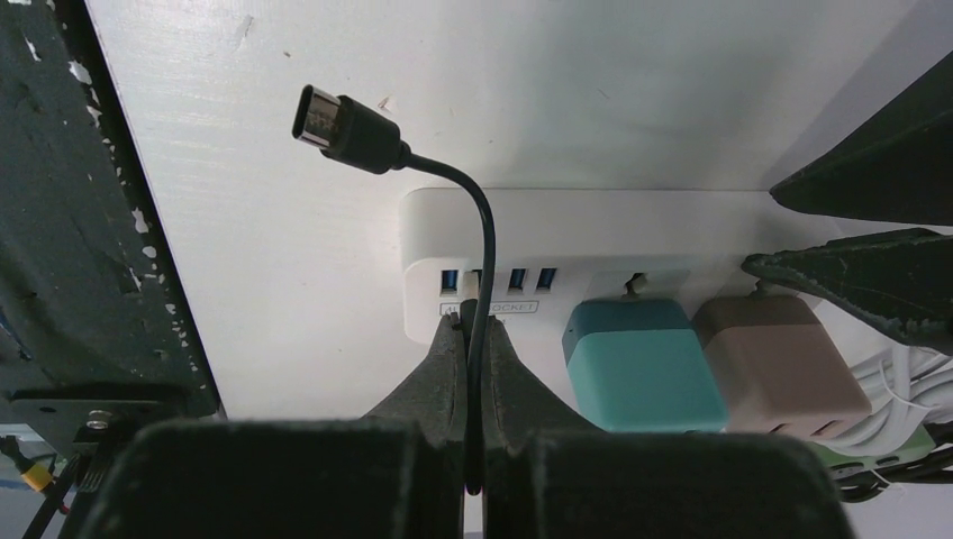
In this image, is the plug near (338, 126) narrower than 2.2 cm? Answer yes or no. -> Yes.
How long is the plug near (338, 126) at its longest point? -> 2.1 cm.
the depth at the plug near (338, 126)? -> 8.0 cm.
